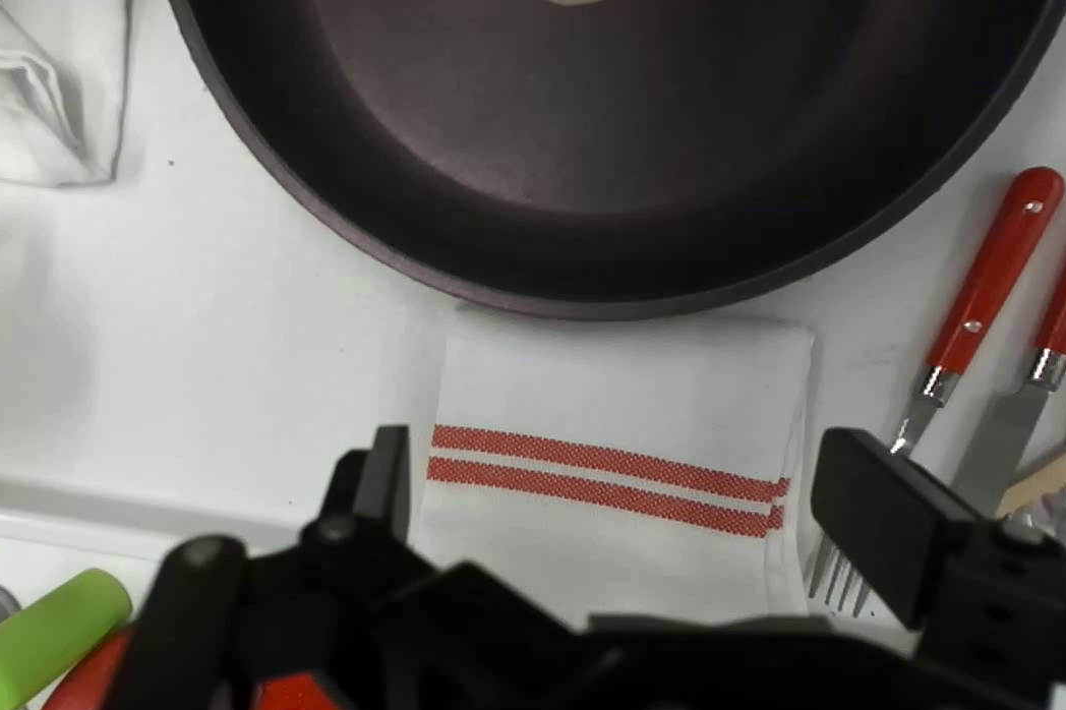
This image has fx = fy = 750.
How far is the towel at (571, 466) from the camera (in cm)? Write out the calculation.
Real size: about 14.8 cm
Endpoints: (427, 460), (797, 476)
Size in the image = sqrt((797 - 427)^2 + (476 - 460)^2) = 370 px
Depth = focal length * real size / size in the image = 750 * 14.8 / 370 = 30.0 cm
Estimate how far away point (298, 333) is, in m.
0.323
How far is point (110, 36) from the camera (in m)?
0.308
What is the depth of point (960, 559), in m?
0.106
